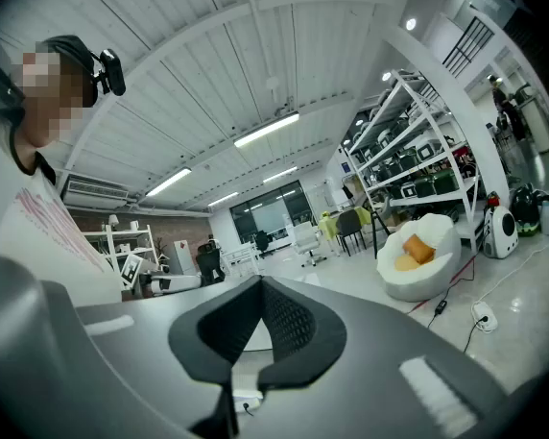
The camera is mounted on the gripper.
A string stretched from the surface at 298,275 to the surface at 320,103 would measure 3.27 m.
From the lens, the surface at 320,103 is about 2.19 m away.
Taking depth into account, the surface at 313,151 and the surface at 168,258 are 5.14 m apart.
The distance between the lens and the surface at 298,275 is 2.68 m.
